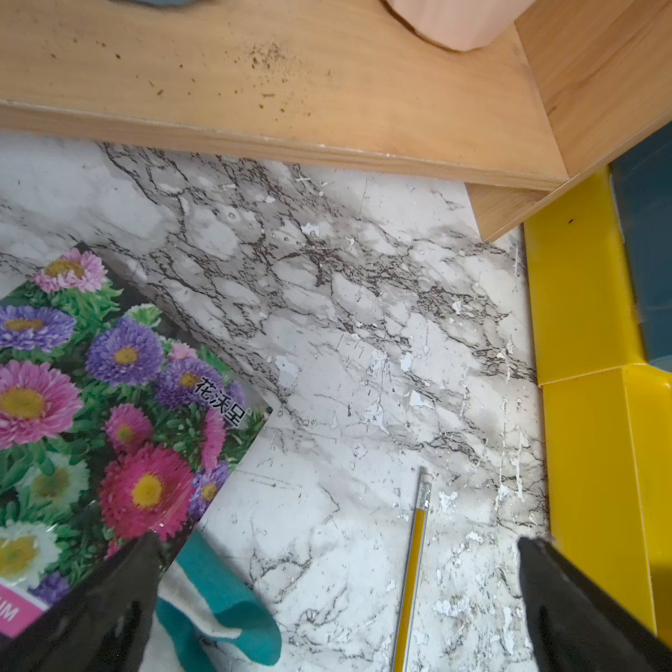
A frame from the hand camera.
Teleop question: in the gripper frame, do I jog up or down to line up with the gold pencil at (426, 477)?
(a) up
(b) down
b
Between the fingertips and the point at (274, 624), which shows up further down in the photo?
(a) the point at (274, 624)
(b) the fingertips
a
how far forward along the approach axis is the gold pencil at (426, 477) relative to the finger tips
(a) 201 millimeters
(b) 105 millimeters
b
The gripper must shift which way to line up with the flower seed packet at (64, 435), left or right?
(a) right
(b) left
b
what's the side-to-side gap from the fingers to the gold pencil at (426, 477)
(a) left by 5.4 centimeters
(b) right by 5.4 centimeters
b
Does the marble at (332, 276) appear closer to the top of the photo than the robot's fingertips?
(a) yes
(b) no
a
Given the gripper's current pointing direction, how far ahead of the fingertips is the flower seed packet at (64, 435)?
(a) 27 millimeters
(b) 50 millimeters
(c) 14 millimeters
b
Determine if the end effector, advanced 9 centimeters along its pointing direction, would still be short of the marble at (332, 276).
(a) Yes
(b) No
a
